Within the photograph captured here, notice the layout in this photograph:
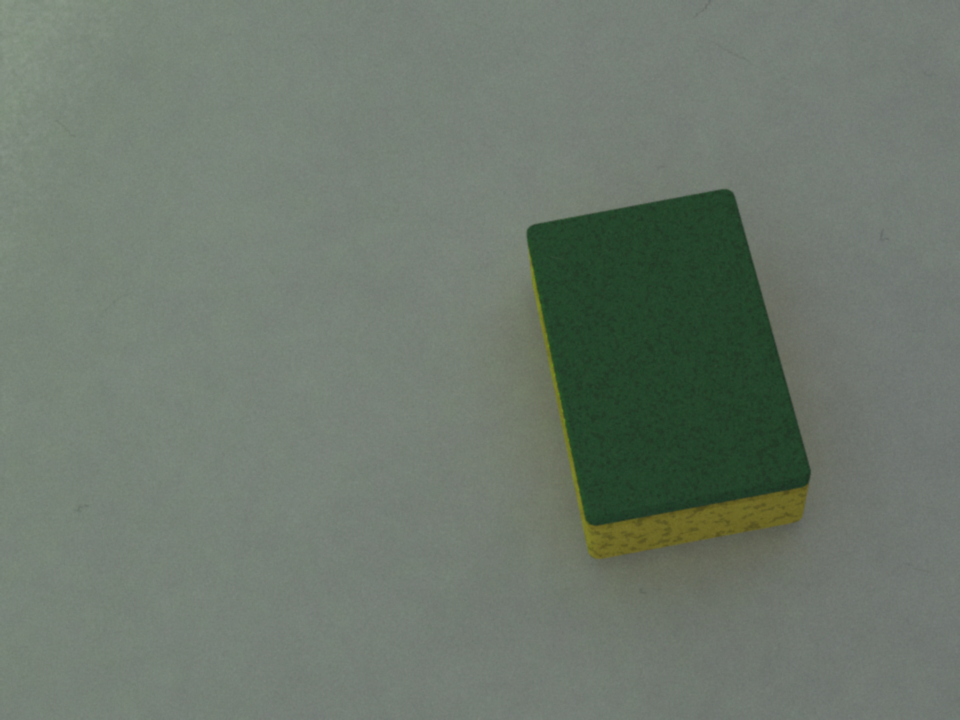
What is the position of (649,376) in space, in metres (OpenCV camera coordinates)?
(0.049, 0.005, 0.524)

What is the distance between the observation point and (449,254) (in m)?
0.588

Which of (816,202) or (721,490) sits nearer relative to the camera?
(721,490)

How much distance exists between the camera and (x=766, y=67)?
611 mm

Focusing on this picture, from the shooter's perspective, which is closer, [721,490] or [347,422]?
[721,490]

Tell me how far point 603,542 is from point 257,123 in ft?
0.657

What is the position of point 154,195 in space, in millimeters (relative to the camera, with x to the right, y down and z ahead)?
(-110, -56, 609)

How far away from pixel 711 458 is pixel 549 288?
0.073 meters

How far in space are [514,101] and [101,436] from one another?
17.9 cm

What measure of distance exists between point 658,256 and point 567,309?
0.107 feet

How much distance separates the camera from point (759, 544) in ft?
1.748

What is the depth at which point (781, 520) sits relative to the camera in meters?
0.529

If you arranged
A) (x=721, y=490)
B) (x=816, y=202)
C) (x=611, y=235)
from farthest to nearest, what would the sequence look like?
(x=816, y=202)
(x=611, y=235)
(x=721, y=490)

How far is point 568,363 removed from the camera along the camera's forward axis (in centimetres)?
52.9

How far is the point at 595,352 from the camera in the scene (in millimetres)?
530

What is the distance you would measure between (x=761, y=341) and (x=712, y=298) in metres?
0.020

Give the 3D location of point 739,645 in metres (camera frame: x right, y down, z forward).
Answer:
(0.075, 0.082, 0.519)

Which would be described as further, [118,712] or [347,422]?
[347,422]

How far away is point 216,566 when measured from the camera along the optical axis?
21.43 inches

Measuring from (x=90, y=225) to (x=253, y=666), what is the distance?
16.8 centimetres

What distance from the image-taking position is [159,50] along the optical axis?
25.08 inches

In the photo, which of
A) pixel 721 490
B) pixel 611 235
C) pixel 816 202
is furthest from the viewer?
pixel 816 202

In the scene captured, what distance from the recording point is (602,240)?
547mm
